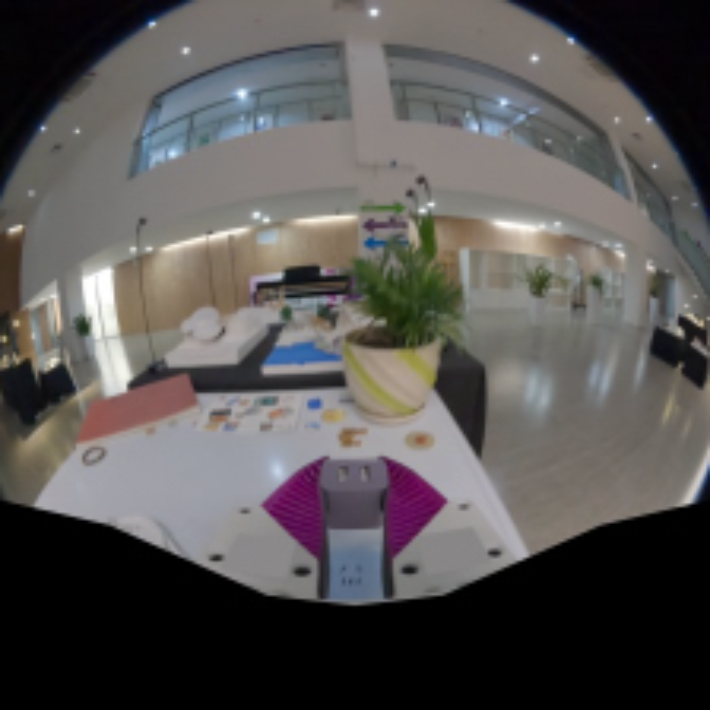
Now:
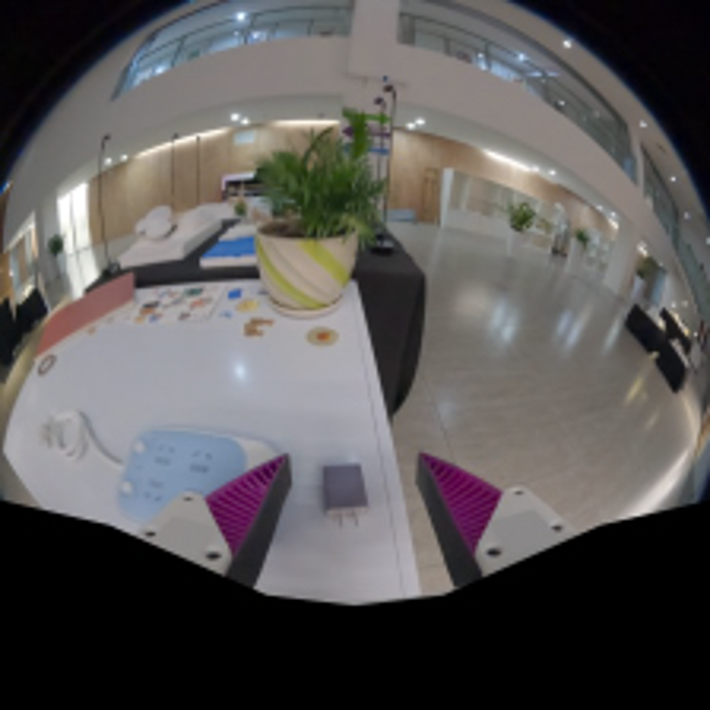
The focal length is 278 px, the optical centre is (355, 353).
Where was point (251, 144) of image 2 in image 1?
[274, 244]
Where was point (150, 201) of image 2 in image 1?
[180, 298]
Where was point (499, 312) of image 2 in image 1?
[534, 382]
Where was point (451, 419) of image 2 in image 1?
[511, 496]
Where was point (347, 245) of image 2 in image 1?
[434, 351]
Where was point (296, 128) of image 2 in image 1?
[316, 226]
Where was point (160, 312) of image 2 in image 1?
[234, 420]
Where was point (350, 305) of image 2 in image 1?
[435, 407]
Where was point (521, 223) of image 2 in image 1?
[540, 288]
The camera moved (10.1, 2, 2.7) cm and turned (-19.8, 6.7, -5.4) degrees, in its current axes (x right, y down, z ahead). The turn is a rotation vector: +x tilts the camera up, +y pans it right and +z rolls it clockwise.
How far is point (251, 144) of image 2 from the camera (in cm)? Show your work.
Match in image 1: (274, 244)
Lens distortion: too large to triangulate
Depth: about 366.9 cm
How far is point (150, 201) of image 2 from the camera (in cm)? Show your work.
Match in image 1: (180, 298)
Lens distortion: too large to triangulate
Depth: about 385.9 cm
